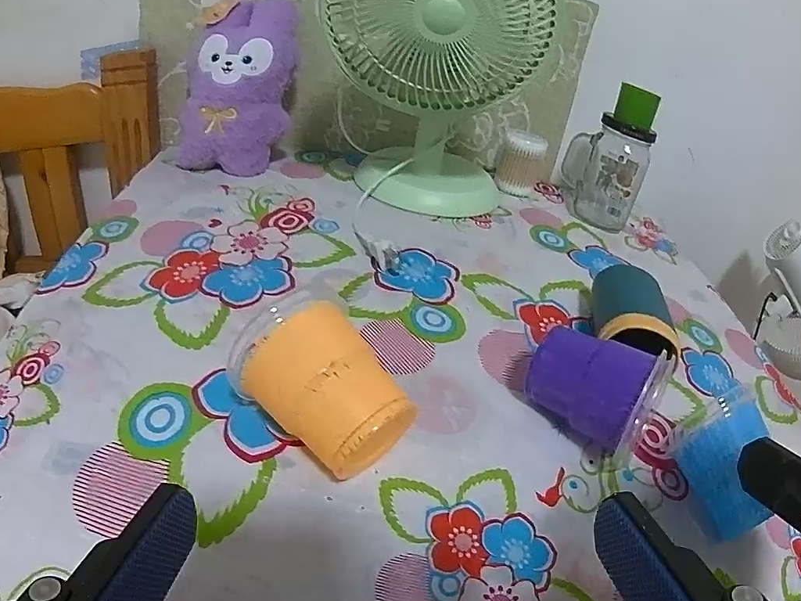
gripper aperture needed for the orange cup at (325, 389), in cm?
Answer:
Maybe 6.1 cm.
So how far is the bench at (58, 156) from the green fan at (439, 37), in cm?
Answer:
Estimated: 54.8 cm.
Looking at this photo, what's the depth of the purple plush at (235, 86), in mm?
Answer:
455 mm, roughly.
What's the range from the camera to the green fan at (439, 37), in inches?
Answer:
Estimated at 13.4 in.
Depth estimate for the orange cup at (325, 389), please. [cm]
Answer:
The orange cup at (325, 389) sits about 22.2 cm away.
